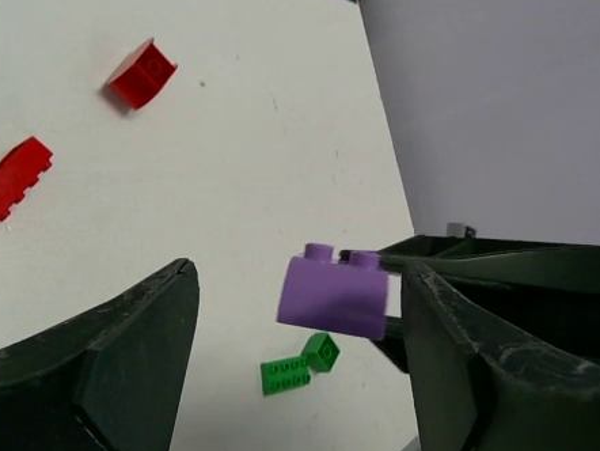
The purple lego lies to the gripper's right.
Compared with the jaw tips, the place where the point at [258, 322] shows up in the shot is lower.
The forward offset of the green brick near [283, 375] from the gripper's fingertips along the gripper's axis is 13.5 centimeters.
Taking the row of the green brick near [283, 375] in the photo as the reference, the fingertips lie above it.
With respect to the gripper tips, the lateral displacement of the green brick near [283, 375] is 3.1 centimeters to the left.
